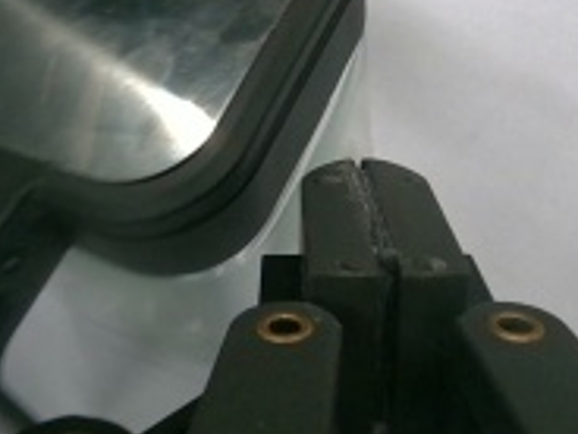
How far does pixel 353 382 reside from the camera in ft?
0.259

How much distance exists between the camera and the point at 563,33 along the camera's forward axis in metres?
0.205

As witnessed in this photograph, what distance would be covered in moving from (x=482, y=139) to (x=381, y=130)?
2.9cm

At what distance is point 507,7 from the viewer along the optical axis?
0.214 meters

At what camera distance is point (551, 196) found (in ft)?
0.590

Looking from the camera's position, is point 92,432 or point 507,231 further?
point 507,231

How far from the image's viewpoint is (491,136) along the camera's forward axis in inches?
7.55

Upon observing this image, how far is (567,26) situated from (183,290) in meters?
0.140

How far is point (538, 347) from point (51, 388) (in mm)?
142

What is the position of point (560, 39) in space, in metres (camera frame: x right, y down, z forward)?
(0.083, -0.054, 0.204)

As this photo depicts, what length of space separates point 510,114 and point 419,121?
0.026 meters

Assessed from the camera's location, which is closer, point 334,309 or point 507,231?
point 334,309

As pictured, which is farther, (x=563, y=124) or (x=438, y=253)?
(x=563, y=124)

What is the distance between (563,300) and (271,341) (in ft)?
0.391

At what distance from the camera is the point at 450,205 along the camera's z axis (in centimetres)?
18.3

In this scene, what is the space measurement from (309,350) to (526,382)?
2.0cm

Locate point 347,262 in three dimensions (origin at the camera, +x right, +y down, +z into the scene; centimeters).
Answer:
(0.7, 0.5, 8.0)

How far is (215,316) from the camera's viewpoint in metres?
0.179

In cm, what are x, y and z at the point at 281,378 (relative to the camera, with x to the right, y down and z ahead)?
(-0.1, 1.5, 6.3)

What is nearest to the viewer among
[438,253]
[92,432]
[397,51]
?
[92,432]

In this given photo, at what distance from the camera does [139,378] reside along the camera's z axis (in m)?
0.174

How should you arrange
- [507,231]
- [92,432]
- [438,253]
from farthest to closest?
1. [507,231]
2. [438,253]
3. [92,432]

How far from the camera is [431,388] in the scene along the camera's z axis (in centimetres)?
7.9
